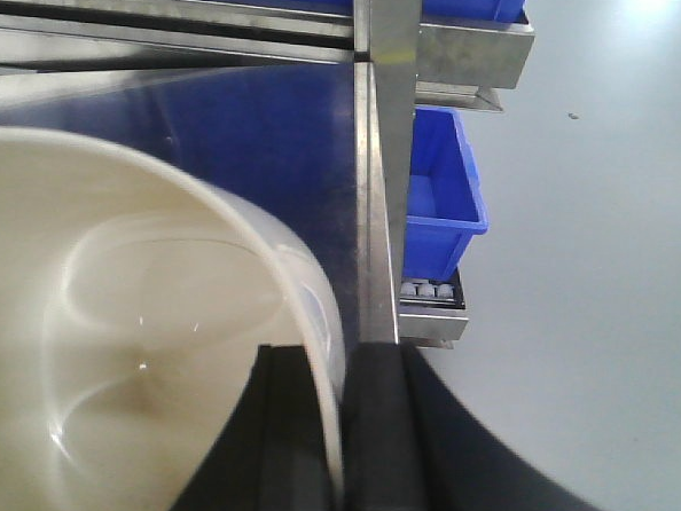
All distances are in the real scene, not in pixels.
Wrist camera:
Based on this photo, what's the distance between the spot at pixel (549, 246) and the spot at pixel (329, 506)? 1497 mm
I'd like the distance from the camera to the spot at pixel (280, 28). 570 mm
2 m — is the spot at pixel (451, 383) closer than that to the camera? yes
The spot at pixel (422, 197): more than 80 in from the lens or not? no
